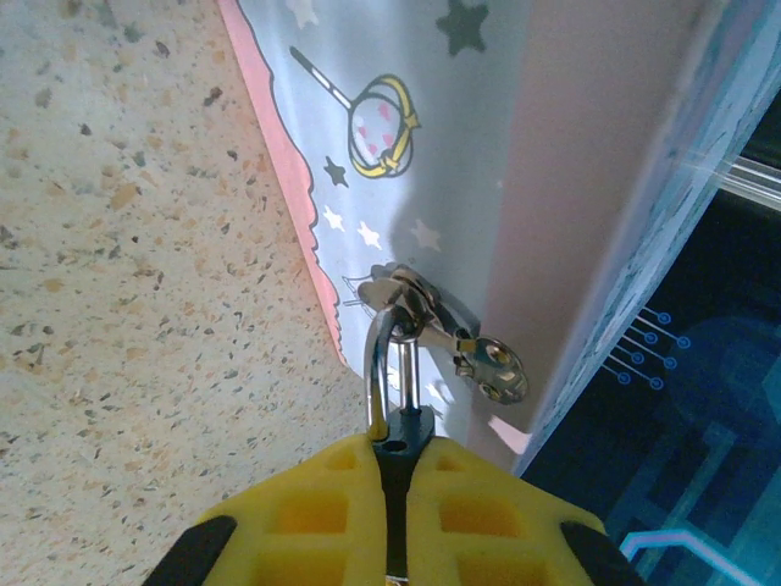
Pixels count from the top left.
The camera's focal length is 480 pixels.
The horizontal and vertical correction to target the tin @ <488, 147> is 0.011 metres right and 0.063 metres up.
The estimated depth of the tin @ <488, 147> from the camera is 0.056 metres.
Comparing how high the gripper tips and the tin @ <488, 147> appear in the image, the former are lower.
